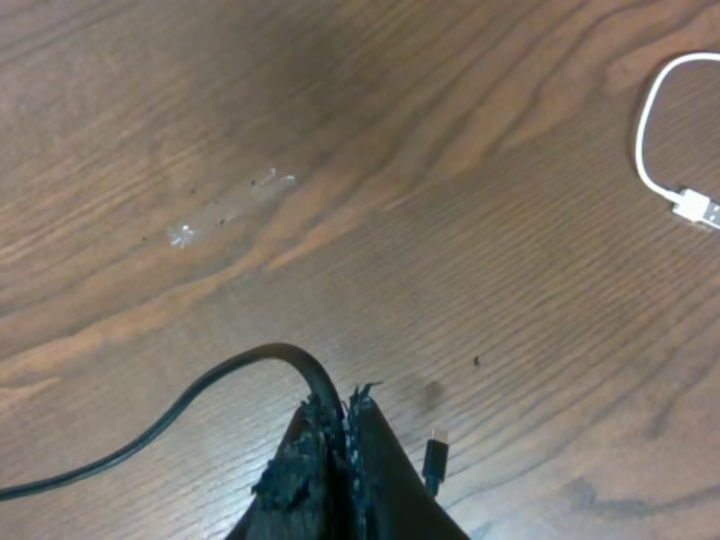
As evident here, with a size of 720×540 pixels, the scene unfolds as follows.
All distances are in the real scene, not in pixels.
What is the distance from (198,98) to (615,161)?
24.8 centimetres

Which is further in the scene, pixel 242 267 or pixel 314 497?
pixel 242 267

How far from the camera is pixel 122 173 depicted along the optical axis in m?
0.284

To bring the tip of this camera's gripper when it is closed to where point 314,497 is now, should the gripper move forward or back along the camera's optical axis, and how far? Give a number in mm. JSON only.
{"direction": "back", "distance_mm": 30}

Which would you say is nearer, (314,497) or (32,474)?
(314,497)

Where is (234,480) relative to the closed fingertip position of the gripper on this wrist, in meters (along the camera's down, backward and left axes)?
(0.086, -0.178, 0.065)

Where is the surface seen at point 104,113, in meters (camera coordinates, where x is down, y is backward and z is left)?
(-0.096, -0.286, 0.157)

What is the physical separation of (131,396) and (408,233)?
0.616ft

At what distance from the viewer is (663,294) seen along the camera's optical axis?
0.932 ft

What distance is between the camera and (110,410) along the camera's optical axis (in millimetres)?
274

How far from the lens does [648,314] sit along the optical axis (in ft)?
0.928

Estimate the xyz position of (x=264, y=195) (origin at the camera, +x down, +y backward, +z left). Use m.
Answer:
(-0.044, -0.284, 0.057)

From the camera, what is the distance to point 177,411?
27.5cm

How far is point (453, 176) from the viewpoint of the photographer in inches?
11.30

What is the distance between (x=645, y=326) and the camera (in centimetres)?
28.3

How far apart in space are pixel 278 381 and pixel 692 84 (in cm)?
29.5

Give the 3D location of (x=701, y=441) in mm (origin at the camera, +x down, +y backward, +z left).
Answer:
(94, -278, -186)

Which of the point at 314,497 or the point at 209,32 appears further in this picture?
the point at 209,32

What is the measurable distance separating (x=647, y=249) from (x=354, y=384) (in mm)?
183

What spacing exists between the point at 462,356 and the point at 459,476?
66 millimetres

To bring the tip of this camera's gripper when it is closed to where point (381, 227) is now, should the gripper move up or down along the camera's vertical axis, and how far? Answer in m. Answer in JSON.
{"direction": "up", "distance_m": 0.059}

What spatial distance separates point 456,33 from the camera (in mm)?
293

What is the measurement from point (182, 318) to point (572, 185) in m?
0.239

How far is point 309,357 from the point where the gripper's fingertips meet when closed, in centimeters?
18.5

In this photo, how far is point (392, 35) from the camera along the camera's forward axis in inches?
11.51
